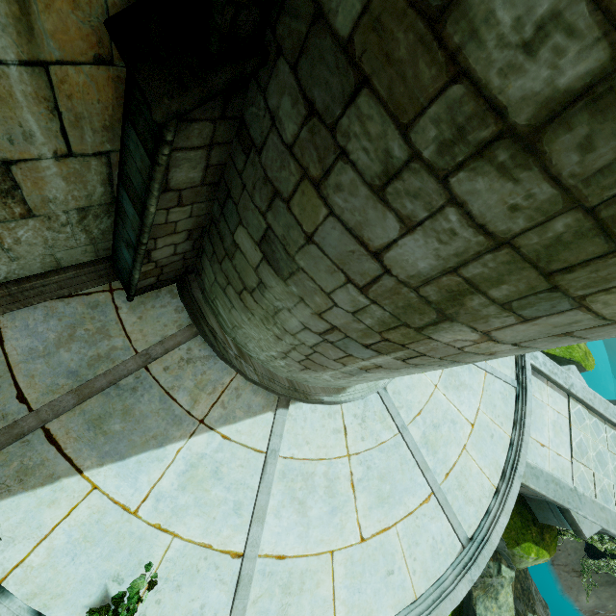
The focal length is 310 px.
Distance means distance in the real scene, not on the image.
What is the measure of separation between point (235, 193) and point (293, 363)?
270 cm

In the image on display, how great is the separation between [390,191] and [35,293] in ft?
17.4

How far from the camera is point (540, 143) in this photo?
1.39 metres

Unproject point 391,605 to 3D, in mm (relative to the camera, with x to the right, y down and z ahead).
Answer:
(1485, 5312, 5492)

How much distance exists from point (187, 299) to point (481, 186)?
5025 mm

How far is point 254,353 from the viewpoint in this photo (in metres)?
5.33

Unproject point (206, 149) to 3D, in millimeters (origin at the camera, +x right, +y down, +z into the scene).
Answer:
(-964, -1503, 2924)

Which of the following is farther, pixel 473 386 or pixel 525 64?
pixel 473 386

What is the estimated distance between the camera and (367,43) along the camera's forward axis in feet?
5.25

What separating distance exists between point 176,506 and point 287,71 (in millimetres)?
5517

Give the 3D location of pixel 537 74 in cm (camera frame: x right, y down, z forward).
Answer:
(93, -95, 125)

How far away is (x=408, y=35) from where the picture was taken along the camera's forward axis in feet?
4.77

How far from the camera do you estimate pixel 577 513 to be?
821 centimetres

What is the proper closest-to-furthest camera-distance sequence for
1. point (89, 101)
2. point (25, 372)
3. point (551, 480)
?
1. point (89, 101)
2. point (25, 372)
3. point (551, 480)

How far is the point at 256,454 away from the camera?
5309 mm

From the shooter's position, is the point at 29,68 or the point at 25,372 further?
the point at 25,372

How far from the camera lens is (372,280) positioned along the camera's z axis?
257cm

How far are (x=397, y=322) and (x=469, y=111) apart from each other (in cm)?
178

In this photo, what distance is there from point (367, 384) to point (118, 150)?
567 centimetres

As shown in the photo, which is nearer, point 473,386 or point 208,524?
point 208,524

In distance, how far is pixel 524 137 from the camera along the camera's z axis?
55.7 inches

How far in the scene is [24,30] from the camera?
6.81 feet

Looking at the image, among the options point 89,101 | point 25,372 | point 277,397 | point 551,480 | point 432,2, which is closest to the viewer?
point 432,2
